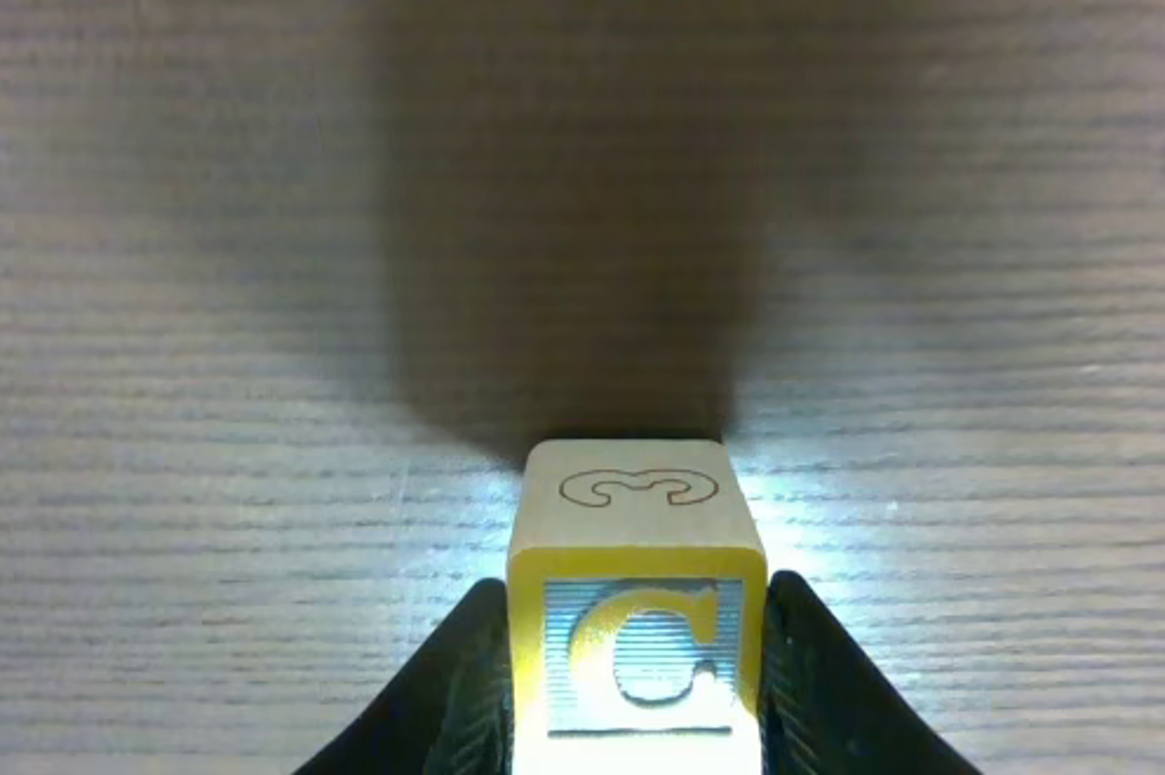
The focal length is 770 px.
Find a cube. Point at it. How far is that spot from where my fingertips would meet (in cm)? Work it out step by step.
Where the fingertips would meet: at (613, 623), depth ~ 9.5 cm
Cube: at (640, 560), depth ~ 8.3 cm
Forward = object depth - fingertip depth = 8.3 - 9.5 = -1.2 cm
Right of the fingertips ~ 0.3 cm
Down from the fingertips ~ -1.1 cm
Total distance = sqrt(forward**2 + right**2 + down**2) = sqrt((-1.2)**2 + 0.3**2 + (-1.1)**2) = 1.7 cm
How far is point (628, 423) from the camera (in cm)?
11.4
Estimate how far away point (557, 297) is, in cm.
10.9
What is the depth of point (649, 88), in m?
0.101
